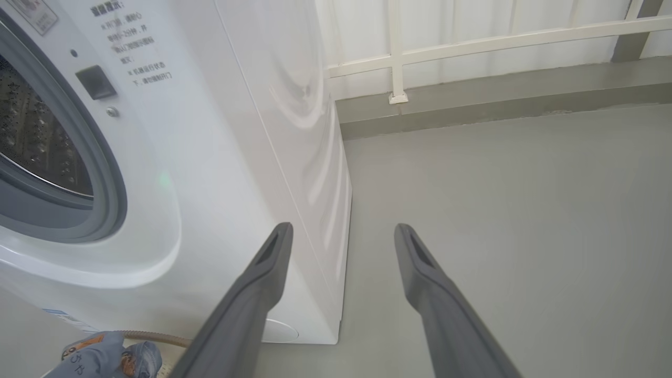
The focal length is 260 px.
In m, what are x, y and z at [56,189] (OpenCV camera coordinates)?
(-0.448, -0.034, 0.390)

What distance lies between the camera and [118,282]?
14.56 inches

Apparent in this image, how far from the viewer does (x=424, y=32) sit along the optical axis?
3.021ft

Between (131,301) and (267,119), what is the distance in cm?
37.7

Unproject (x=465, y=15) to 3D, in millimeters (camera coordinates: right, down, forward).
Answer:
(450, -682, 869)

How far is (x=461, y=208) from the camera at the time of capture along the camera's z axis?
0.655m

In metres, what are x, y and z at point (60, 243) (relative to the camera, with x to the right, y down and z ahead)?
(-0.395, 0.047, 0.349)

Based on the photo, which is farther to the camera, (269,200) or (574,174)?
(574,174)

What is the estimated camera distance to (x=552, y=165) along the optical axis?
27.33 inches

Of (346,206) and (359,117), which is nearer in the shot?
(346,206)

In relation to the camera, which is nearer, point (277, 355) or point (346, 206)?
point (277, 355)

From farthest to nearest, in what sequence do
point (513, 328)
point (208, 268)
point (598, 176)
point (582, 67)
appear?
point (582, 67) > point (598, 176) > point (513, 328) > point (208, 268)

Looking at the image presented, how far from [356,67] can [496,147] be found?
1.967 feet

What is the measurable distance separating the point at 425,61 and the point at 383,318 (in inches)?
37.29

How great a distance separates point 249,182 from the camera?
216 millimetres

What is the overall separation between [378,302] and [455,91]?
0.923 m

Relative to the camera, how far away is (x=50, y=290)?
1.351ft

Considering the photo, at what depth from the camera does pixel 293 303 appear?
0.350m

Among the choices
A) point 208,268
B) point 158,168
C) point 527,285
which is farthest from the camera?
point 527,285

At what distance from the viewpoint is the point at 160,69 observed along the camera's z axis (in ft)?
0.523

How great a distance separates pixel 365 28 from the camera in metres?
0.935

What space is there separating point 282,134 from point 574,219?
2.129 feet

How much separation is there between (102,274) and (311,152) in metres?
0.369
